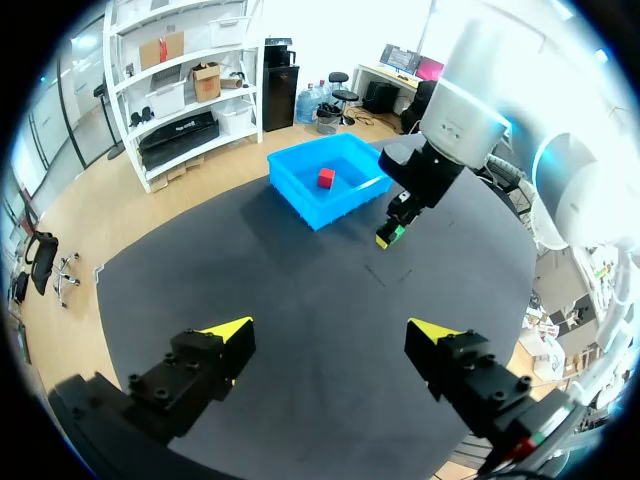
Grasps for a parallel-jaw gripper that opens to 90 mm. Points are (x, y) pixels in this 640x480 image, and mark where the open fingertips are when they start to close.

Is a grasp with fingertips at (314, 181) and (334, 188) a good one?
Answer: Yes

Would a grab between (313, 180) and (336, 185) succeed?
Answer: Yes

